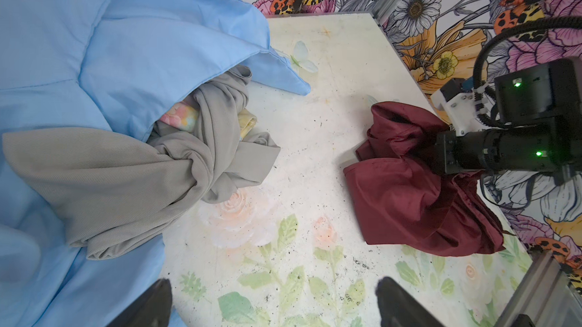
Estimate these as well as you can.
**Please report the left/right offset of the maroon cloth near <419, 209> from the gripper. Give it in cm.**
right: 24

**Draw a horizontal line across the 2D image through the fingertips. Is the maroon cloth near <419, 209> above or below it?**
above

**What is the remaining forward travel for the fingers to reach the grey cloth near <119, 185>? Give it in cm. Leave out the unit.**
12

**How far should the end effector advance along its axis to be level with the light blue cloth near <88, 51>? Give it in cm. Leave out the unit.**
18

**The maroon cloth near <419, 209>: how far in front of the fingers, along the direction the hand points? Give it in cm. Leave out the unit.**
23

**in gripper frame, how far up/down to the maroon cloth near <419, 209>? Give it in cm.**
down: 13

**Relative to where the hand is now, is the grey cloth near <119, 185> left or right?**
left

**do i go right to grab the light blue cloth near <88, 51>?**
no

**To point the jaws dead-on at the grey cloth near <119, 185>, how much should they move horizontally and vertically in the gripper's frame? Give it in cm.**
left: 14 / down: 2

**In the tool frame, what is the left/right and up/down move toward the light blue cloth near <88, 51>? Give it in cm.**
left: 18 / up: 8

